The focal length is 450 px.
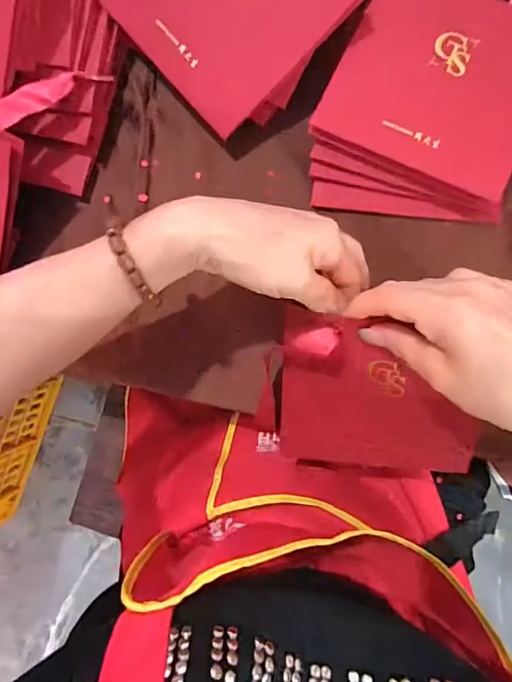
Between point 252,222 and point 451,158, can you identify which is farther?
point 451,158

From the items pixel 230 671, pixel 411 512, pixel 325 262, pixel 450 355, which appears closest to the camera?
pixel 230 671

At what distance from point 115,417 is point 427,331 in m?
0.475

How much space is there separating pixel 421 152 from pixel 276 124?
0.112m

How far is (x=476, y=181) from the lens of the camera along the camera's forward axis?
0.977ft

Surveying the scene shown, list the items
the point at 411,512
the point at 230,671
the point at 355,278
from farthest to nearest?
the point at 411,512, the point at 355,278, the point at 230,671

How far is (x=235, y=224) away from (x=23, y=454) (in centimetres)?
83.2

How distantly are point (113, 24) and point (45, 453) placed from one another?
0.811 m

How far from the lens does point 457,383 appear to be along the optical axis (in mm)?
235

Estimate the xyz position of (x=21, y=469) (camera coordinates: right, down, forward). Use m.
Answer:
(-0.444, 0.237, 0.896)

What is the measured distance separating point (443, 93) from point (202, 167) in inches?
7.21

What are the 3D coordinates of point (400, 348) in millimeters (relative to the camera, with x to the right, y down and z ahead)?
(83, 3, 261)

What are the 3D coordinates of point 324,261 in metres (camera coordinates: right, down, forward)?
(0.039, -0.046, 0.255)

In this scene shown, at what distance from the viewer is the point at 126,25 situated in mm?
315

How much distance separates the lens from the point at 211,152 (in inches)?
13.60

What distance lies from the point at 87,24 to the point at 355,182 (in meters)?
0.226

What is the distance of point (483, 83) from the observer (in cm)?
29.5

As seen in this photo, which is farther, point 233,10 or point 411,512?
point 411,512

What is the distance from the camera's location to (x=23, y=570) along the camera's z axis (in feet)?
3.047

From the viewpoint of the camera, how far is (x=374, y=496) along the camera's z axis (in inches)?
15.87

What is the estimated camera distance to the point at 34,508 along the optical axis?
36.66 inches

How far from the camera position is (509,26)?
295 mm

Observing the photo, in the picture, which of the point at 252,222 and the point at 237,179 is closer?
the point at 252,222
